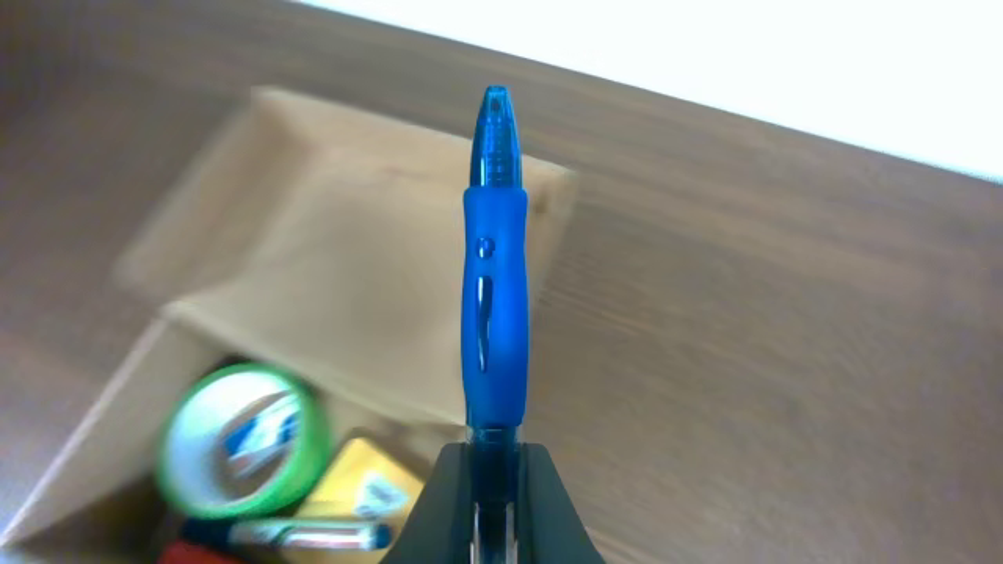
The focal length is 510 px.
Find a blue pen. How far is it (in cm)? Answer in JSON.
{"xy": [496, 298], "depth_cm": 8.3}
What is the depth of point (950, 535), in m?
0.314
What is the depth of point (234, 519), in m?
0.307
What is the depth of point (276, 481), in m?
0.289
